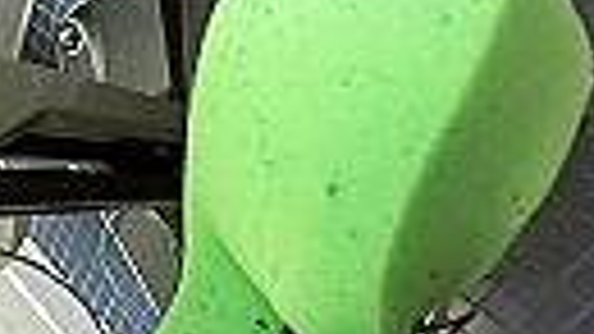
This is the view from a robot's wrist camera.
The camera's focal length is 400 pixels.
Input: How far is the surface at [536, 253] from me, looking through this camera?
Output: 66.7 cm.
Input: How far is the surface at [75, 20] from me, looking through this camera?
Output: 58.4 cm.
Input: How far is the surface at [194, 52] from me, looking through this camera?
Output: 53.5 cm.
